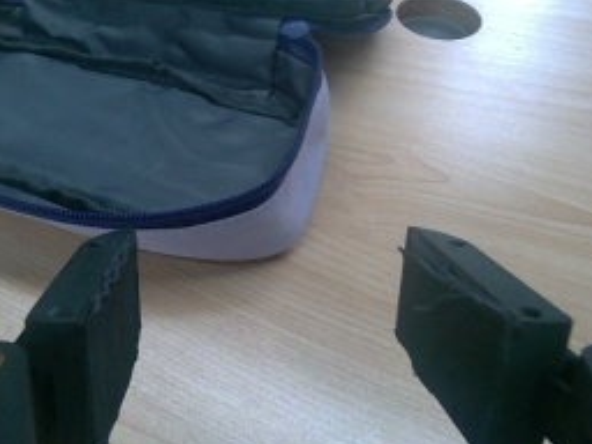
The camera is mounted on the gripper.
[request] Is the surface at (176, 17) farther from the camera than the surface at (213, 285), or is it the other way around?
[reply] surface at (176, 17)
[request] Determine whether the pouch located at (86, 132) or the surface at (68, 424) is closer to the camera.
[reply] surface at (68, 424)
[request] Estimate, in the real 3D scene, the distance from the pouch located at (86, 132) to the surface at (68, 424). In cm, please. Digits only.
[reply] 19
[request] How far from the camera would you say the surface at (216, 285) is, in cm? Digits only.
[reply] 19
